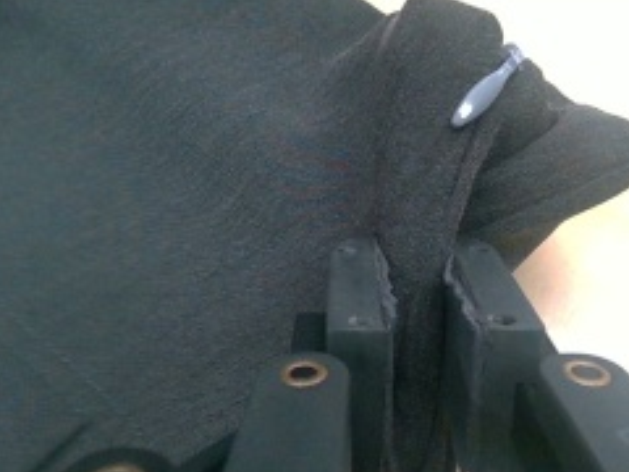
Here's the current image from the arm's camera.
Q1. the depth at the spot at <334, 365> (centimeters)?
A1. The spot at <334, 365> sits about 7.0 cm away.

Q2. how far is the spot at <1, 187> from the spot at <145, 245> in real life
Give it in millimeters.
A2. Straight line: 59 mm.

